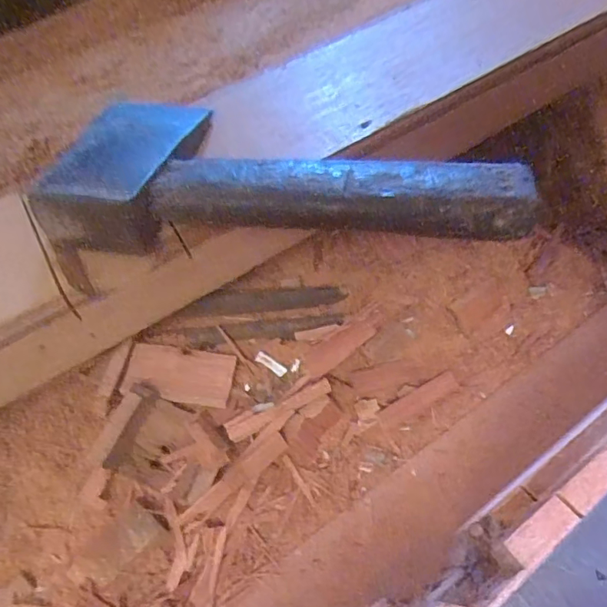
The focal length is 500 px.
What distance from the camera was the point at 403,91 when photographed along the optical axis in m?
0.30

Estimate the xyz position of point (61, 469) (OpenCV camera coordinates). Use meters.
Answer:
(-0.135, 0.093, 0.279)

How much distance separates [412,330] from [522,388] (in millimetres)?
84

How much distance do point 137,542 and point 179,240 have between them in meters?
0.16

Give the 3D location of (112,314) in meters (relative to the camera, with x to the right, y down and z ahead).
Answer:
(-0.099, 0.006, 0.260)

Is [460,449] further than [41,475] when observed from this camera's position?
Yes

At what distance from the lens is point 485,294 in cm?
33.9

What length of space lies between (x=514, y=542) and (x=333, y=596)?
0.444ft

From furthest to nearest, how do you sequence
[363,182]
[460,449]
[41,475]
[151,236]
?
[460,449] > [41,475] > [151,236] > [363,182]

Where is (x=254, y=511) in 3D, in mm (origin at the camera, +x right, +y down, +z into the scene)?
(-28, 120, 288)

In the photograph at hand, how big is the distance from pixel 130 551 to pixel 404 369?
0.18 meters

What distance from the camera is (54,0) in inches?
18.86

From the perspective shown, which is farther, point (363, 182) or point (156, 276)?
point (156, 276)

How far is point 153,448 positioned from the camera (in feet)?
0.91

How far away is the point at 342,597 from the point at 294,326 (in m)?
0.15

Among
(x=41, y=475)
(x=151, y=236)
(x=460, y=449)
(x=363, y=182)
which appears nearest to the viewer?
(x=363, y=182)

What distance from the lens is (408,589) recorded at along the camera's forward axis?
0.886 feet

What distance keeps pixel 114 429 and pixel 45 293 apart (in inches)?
3.16

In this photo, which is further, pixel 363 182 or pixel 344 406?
pixel 344 406

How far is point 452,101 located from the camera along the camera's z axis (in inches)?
11.74

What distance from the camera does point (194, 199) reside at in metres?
0.23

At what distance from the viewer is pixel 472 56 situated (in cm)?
31.4

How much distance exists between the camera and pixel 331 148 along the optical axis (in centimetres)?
28.2
